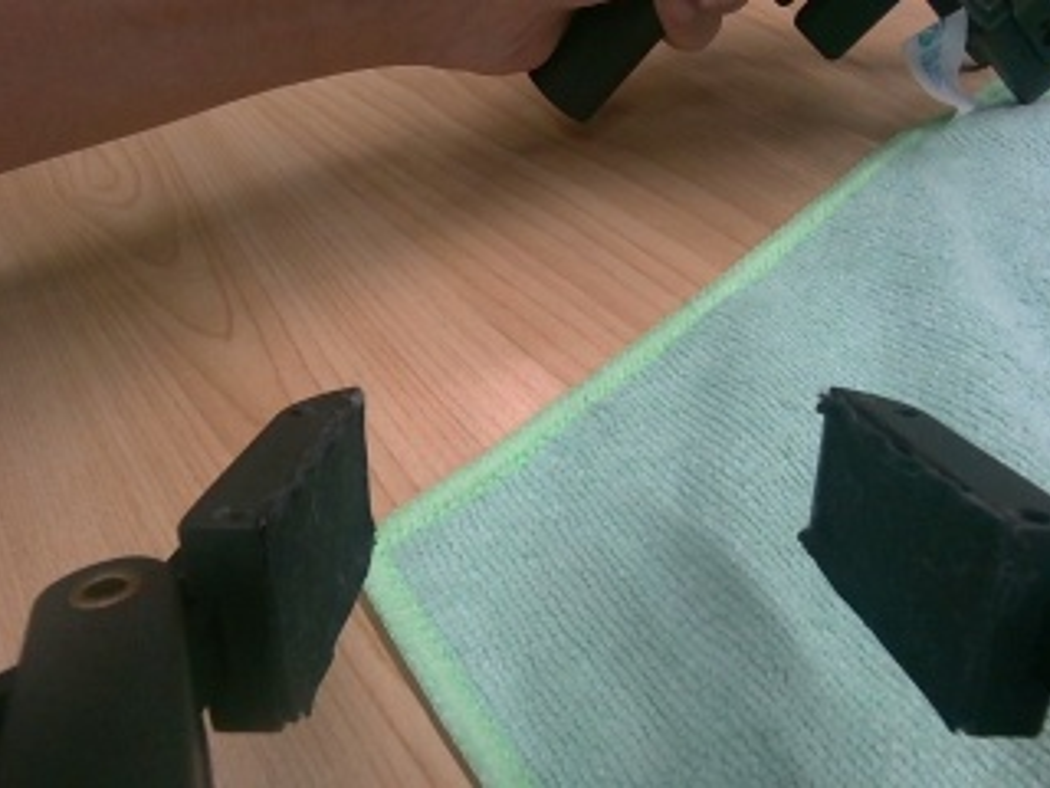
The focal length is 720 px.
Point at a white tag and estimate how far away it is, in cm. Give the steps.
Location: (933, 50)
Edge pixels: (911, 66), (964, 62)
Size in the image = sqrt((964 - 911)^2 + (66 - 62)^2) = 53 px
True size ≈ 1.5 cm
Distance = focal length * true size / size in the image = 720 * 1.5 / 53 = 20.4 cm
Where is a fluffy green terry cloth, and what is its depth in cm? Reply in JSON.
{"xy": [634, 648], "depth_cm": 12.6}
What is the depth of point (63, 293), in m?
0.199
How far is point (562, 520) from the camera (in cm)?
14.3
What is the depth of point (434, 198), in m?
0.210
